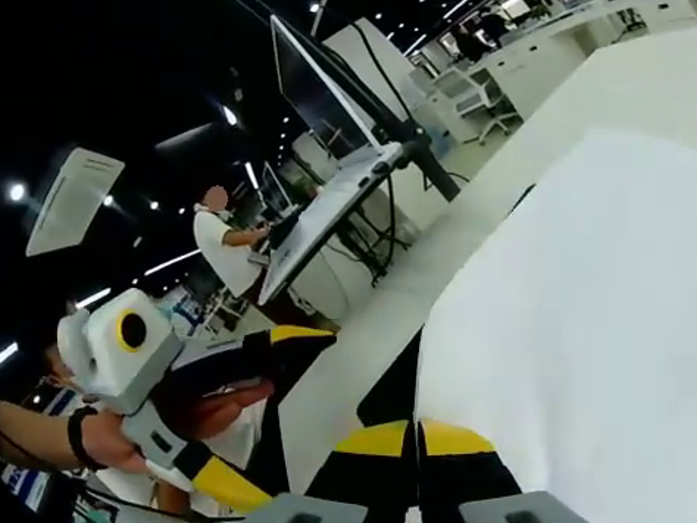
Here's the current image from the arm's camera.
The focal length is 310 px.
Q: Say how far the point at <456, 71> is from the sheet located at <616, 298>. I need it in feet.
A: They're about 10 feet apart.
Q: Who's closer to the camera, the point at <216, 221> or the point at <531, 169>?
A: Pretty sure it's the point at <531, 169>.
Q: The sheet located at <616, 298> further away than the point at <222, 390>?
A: no
